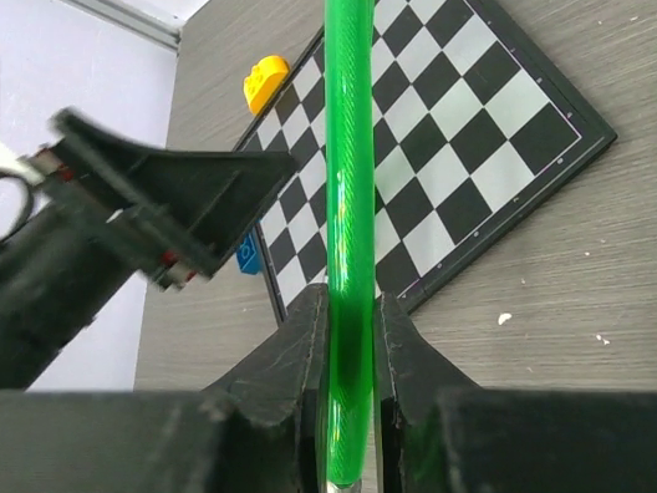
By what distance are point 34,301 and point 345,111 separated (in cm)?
21.2

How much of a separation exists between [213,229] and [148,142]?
71.4 centimetres

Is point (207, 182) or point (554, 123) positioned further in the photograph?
point (554, 123)

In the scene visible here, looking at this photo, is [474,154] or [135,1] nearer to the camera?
[474,154]

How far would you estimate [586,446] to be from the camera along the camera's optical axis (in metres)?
0.031

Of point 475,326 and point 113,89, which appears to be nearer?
point 475,326

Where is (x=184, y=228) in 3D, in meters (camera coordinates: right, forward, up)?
(-0.071, 0.272, 0.009)

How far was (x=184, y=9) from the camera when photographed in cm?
90.1

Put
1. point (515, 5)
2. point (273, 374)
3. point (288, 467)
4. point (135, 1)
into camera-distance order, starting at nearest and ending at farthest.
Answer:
point (288, 467), point (273, 374), point (515, 5), point (135, 1)

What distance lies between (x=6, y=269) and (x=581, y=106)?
32.3 centimetres

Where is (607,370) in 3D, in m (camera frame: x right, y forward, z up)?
(0.157, 0.291, -0.070)

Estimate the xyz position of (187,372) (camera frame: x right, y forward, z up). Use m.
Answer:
(-0.168, 0.656, -0.151)

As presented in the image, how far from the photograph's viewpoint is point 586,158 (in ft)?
0.990

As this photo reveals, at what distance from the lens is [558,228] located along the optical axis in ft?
1.081

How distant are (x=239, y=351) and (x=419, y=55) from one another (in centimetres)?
34.7

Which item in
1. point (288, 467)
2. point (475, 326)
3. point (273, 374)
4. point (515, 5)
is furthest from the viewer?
point (515, 5)

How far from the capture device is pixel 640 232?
0.291 metres

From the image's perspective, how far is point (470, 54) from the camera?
38.6 centimetres

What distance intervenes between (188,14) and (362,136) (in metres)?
0.900

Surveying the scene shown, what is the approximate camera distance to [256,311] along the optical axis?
56.7 centimetres

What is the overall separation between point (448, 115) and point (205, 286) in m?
0.388

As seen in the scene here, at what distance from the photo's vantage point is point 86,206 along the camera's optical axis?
0.263 m

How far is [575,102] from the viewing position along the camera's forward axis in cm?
31.5
